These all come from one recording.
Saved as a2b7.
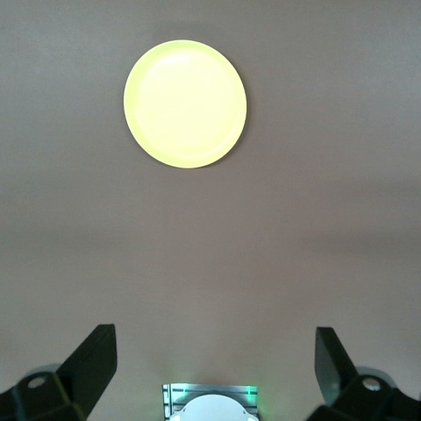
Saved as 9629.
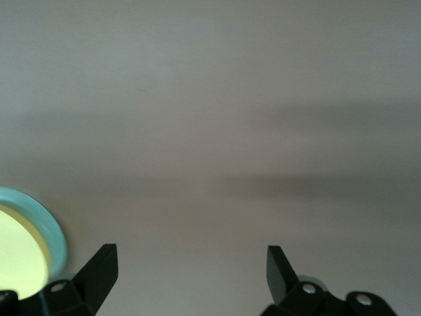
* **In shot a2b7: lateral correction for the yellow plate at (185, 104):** Left.
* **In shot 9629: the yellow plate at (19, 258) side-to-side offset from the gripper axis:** Left: 27.1 cm.
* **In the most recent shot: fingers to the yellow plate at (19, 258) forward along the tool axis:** 19.9 cm.
